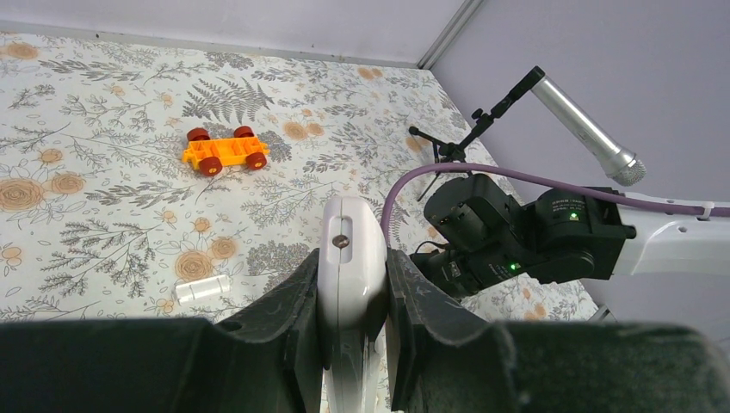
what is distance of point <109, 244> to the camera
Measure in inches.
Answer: Around 15.2 in
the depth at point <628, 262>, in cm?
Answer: Around 31.8 cm
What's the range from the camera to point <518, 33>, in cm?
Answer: Around 82.8 cm
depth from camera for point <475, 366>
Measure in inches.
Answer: Around 1.8 in
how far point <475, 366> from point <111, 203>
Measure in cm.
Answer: Around 47.1 cm
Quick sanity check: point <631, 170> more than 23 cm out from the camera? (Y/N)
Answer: Y
